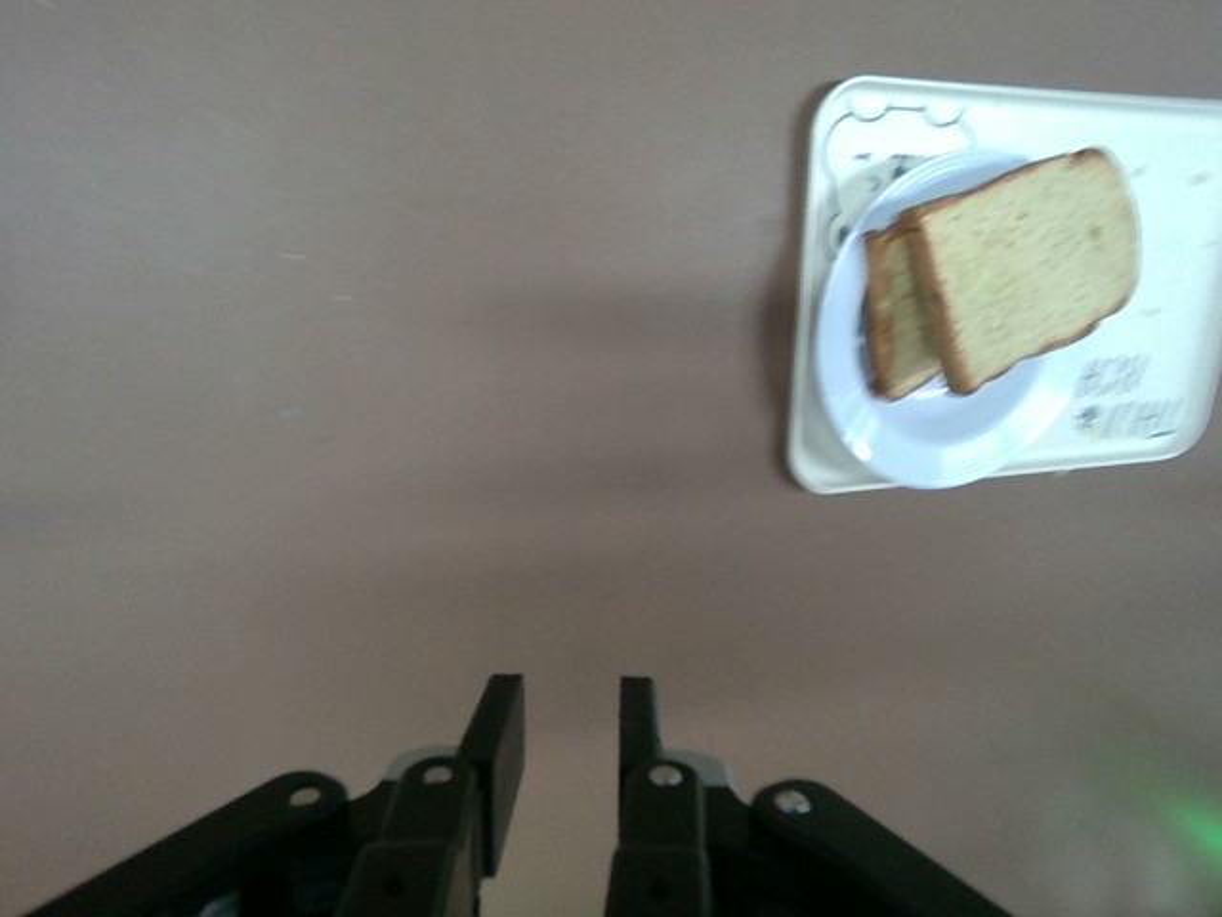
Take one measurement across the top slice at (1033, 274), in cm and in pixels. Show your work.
True size ~ 10.8 cm
Opposite edges: (998, 180), (1060, 344)
Size in the image = sqrt((1060 - 998)**2 + (344 - 180)**2) = 175 px
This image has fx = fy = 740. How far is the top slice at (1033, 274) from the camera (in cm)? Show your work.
Distance = focal length * true size / size in the image = 740 * 10.8 / 175 = 45.7 cm
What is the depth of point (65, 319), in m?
0.373
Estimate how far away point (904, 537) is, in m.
0.562
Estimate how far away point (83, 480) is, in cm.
39.4
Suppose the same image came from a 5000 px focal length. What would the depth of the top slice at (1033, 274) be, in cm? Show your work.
Distance = focal length * true size / size in the image = 5000 * 10.8 / 175 = 308.6 cm
